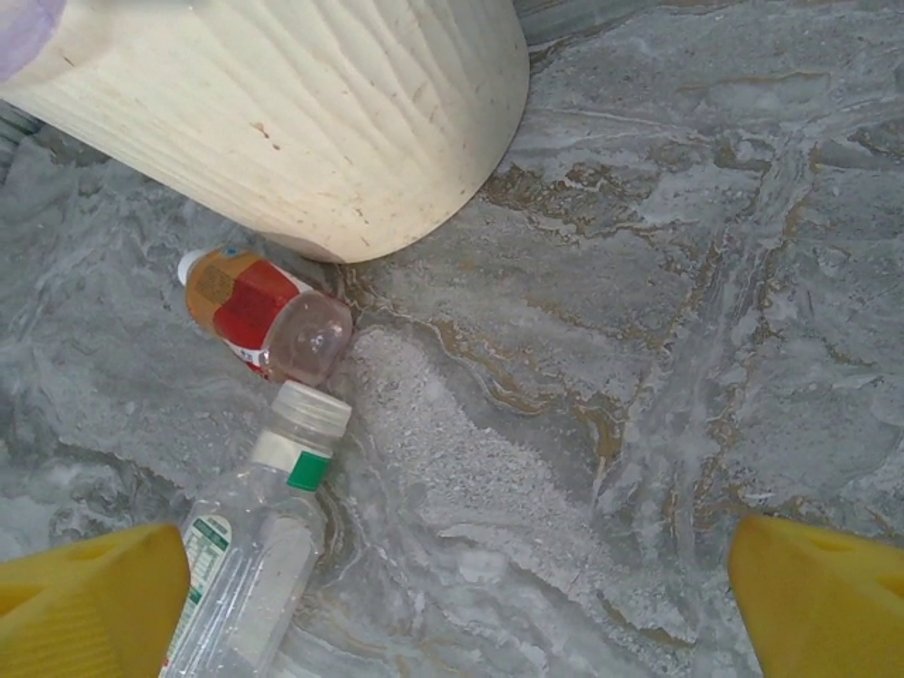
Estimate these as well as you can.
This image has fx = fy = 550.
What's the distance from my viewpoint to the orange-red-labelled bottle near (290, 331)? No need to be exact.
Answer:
12 in
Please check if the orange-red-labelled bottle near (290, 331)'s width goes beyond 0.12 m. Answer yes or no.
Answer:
no
